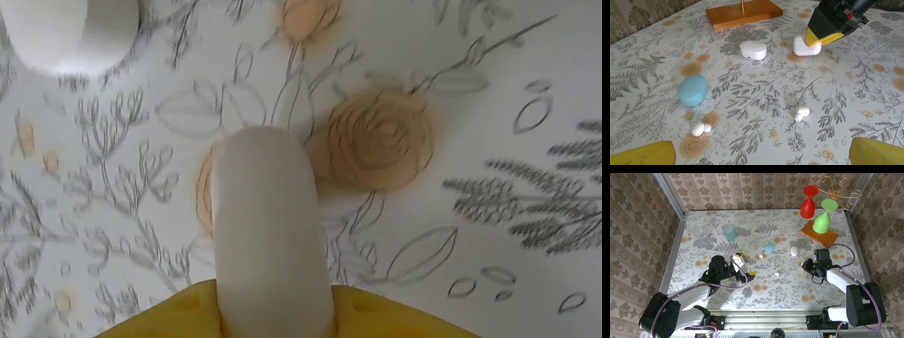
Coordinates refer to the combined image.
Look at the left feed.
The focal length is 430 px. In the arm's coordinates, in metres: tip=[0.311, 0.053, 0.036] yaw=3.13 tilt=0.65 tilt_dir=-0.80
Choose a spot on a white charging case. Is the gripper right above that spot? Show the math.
White charging case: pixel (269, 234)
Going straight down, the gripper lands at: (324, 277)
Gap right in the image ≈ 0.007 m (as if seen from straight overhead; perspective puts the point's pixel left of the landing spot)
Gap up in the image ≈ 0.020 m
Image right, in the arm's axes = (cos(yaw), sin(yaw)) = (cos(3.13), sin(3.13)) = (-1.000, 0.012)
Image up, in the arm's axes = (-sin(yaw), cos(yaw)) = (-0.012, -1.000)
Move = gap right × image right + gap up × image up = 0.007 × (-1.000, 0.012) + 0.020 × (-0.012, -1.000) = (-0.007, -0.020) m
Goal = tip + move = (0.311, 0.053) + (-0.007, -0.020) = (0.304, 0.033) m
Length of the move = √((-0.007)² + (-0.020)²) = 0.021 m
Lined up (within 0.02 m)? 0.021 ≥ 0.02, so no
